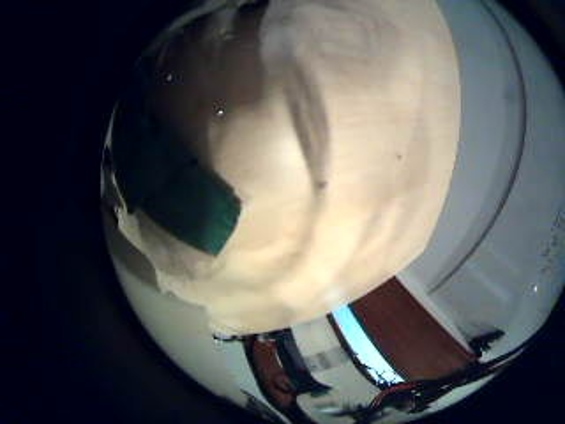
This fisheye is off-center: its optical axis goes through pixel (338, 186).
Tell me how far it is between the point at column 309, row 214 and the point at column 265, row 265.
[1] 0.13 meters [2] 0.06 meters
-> 2
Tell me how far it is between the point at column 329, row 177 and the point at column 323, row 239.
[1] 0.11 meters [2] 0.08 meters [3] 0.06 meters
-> 3
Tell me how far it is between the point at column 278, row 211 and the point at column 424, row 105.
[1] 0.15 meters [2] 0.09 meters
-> 1
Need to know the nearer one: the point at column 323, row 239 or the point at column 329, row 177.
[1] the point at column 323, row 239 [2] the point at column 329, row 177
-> 2
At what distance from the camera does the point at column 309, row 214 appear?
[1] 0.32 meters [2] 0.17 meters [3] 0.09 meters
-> 3
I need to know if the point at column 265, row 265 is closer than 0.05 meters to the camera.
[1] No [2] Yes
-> 1
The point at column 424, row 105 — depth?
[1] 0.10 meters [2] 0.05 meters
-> 1
